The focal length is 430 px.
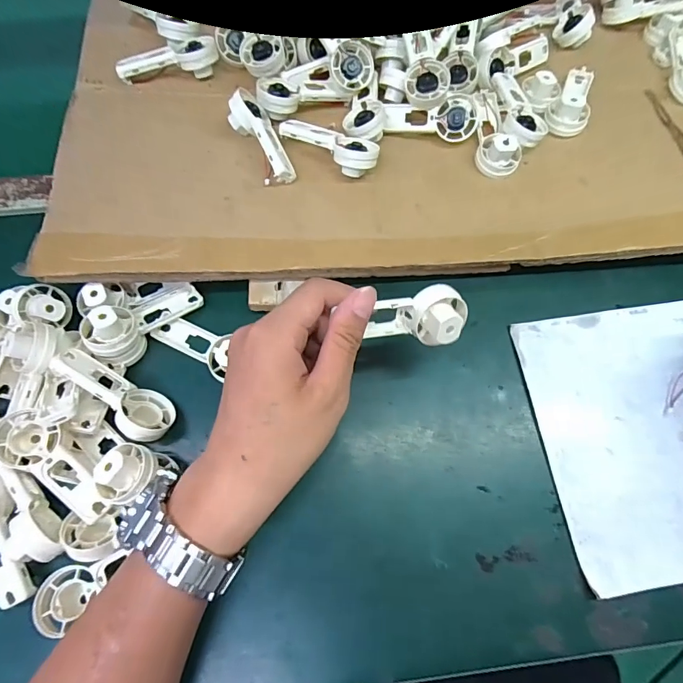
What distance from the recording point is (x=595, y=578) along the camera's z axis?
30.6 cm

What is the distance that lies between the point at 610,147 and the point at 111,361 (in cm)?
49.2

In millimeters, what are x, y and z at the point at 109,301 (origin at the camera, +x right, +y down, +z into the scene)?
(-188, -32, 352)

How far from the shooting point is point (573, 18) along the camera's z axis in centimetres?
46.8

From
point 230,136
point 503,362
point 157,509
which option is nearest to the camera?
point 157,509

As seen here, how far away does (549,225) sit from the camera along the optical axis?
38.2 cm

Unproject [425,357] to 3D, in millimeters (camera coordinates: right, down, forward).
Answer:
(70, 14, 362)

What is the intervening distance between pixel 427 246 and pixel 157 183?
238 millimetres

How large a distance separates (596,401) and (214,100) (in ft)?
1.443

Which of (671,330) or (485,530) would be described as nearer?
(485,530)

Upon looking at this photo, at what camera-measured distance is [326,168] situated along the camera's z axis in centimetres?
39.3

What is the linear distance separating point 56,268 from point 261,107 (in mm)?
223

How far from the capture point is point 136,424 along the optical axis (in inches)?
12.22

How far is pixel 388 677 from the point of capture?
11.40 inches

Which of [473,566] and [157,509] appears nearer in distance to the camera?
[157,509]

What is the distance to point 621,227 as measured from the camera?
37.9 cm

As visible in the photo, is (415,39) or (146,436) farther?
(415,39)

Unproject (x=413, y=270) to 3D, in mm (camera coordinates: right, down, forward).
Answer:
(60, -60, 365)

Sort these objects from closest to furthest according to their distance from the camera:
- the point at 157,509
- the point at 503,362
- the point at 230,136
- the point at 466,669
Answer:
the point at 157,509
the point at 466,669
the point at 503,362
the point at 230,136

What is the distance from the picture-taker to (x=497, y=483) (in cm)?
33.4

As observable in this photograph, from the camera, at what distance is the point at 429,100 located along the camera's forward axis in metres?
0.395

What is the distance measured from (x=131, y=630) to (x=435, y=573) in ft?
0.652

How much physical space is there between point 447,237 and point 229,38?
28.8cm
